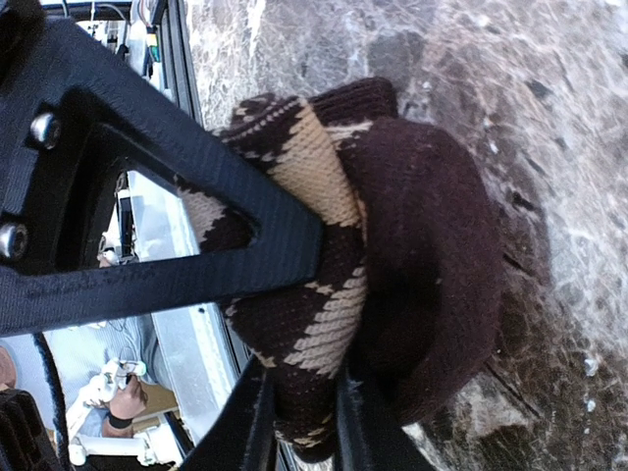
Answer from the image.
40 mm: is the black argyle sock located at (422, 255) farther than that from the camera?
Yes
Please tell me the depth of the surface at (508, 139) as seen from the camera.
52 mm
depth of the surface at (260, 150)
67 mm
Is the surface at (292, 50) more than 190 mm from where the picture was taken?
No
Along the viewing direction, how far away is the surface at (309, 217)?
67 mm
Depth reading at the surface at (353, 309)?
68 mm
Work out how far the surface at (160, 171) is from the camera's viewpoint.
70 mm
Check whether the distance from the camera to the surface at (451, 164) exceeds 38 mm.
Yes
